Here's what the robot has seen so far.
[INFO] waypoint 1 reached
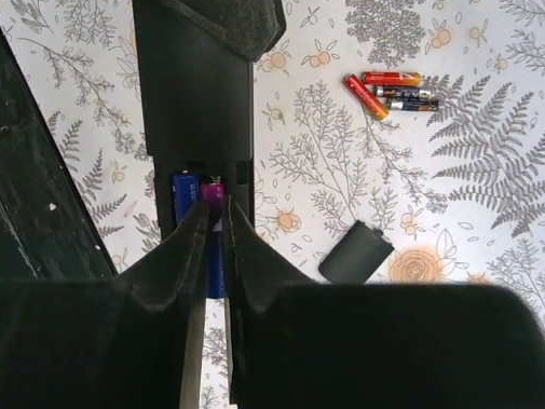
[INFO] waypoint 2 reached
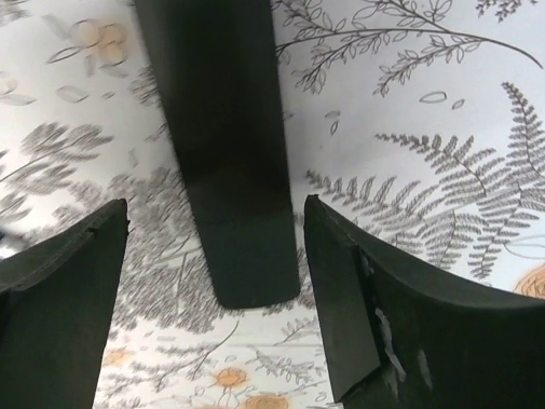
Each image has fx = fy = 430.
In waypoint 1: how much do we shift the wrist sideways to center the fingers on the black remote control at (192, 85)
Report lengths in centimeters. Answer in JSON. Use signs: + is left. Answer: {"left_cm": 0.8}
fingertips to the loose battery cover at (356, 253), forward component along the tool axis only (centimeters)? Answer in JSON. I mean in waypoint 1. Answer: {"value_cm": 8.3}
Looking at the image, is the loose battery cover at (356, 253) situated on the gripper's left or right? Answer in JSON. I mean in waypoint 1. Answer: {"value": "right"}
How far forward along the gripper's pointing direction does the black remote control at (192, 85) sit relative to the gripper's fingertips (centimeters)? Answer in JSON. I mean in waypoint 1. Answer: {"value_cm": 2.6}
